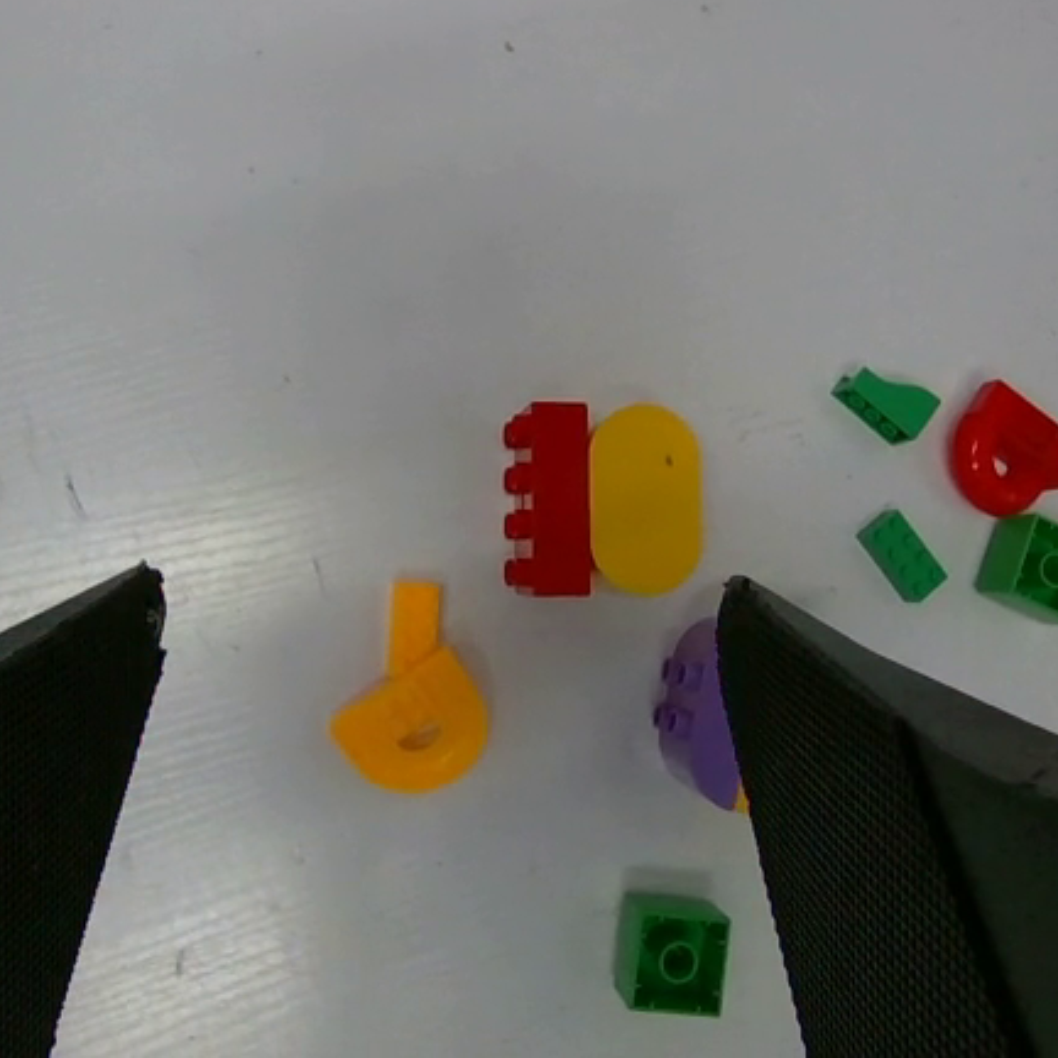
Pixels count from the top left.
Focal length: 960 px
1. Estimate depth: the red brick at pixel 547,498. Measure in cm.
Looks like 31.4 cm.
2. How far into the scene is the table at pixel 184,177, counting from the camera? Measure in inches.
I'd say 13.3 in.
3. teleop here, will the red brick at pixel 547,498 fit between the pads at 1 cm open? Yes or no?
no
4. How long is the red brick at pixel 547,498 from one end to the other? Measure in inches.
My estimate is 2.5 in.
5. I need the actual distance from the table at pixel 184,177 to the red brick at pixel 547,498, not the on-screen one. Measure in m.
My estimate is 0.171 m.
